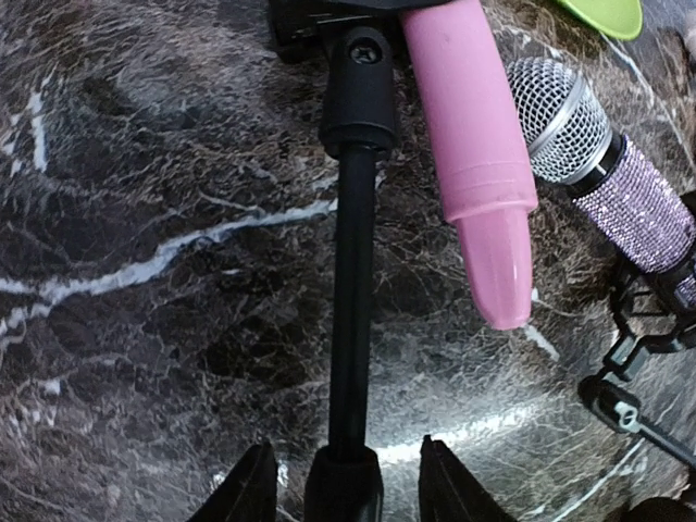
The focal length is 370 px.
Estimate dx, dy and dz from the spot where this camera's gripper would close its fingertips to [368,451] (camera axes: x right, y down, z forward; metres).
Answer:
(0.006, 0.002, 0.008)

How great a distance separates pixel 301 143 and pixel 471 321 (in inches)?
4.11

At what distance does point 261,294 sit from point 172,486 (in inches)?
3.70

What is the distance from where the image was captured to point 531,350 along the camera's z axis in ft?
0.54

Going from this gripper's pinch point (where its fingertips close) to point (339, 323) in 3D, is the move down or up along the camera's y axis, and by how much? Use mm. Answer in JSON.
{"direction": "up", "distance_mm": 37}

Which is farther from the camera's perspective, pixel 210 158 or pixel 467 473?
pixel 210 158

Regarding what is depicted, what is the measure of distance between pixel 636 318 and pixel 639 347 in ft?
0.26

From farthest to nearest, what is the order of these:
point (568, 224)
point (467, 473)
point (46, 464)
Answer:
point (568, 224), point (46, 464), point (467, 473)

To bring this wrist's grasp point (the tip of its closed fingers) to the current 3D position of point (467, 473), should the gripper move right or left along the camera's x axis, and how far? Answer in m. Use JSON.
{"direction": "right", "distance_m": 0.026}

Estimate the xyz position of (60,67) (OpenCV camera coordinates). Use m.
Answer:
(-0.123, -0.086, 0.117)

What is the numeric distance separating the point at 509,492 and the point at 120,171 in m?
0.24

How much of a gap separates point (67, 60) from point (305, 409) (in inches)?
7.23

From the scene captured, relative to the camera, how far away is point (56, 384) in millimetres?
118

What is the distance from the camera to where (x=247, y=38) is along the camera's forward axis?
0.444 feet

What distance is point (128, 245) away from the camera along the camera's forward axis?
0.414ft

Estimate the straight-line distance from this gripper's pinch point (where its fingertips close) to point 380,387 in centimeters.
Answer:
5.7

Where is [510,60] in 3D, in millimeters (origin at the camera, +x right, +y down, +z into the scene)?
(91, -108, 164)

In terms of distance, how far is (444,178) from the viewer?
0.360 feet

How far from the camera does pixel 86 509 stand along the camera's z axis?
11.8 centimetres

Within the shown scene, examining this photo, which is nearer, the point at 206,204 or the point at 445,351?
the point at 206,204

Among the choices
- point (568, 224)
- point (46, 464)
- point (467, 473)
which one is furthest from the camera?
point (568, 224)

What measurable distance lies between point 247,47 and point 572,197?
0.15 m

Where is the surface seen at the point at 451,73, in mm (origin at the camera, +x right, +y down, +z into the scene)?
(36, -60, 104)

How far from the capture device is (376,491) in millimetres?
93

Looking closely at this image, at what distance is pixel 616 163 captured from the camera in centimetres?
11.8

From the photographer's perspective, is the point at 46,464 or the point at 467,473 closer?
the point at 467,473

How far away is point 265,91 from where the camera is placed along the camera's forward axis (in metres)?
0.14
